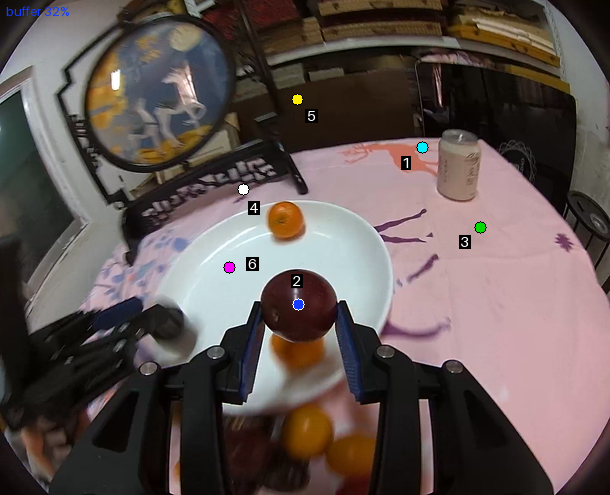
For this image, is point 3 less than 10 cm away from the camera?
no
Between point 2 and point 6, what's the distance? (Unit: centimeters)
19.8 cm
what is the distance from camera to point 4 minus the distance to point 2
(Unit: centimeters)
34.9 cm
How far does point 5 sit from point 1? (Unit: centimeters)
73.8 cm
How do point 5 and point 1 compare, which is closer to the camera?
point 1
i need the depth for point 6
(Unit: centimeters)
28.5 cm
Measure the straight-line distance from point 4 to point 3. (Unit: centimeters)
42.2 cm
